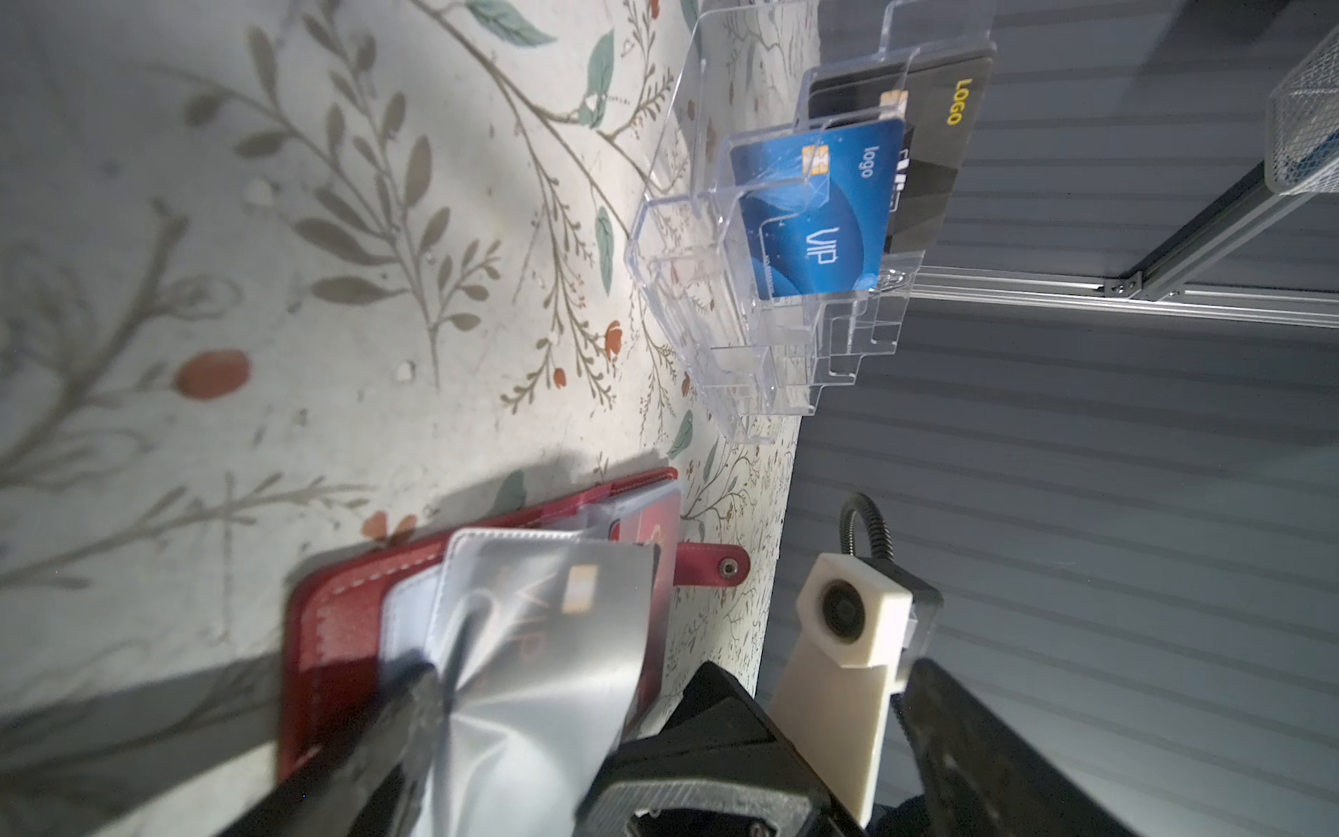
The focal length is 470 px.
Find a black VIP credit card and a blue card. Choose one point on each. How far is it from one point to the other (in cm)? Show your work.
Black VIP credit card: pixel (946, 79), depth ≈ 14.7 cm
Blue card: pixel (816, 228), depth ≈ 18.6 cm
Gap in the image plane ≈ 4.1 cm
Depth gap = 18.6 − 14.7 = 3.9 cm
Straight-line distance = √(gap in the image plane² + depth gap²) = √(4.1² + 3.9²) = 5.7 cm
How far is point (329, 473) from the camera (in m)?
0.075
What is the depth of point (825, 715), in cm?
17.0
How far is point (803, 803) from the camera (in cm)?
14.5
